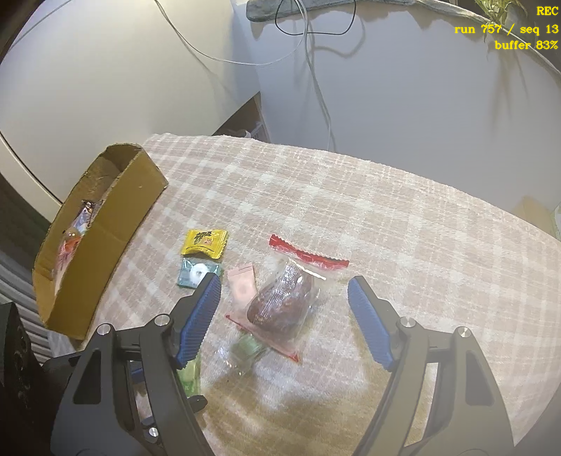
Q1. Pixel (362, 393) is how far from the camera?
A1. 10.2 centimeters.

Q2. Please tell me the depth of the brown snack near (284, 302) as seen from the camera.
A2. 11.9 centimeters.

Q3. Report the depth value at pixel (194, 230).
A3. 19.7 centimeters.

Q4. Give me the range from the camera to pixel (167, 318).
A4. 7.0 centimeters.

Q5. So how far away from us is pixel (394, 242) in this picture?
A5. 15.3 centimeters.

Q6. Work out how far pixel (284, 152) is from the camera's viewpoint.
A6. 23.2 centimeters.

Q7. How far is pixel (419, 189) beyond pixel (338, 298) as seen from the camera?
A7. 2.9 centimeters.

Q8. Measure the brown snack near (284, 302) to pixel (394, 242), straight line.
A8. 9.8 centimeters.

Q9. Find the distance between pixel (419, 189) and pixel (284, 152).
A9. 14.7 centimeters.

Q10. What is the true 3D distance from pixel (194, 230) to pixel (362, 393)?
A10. 19.7 centimeters.

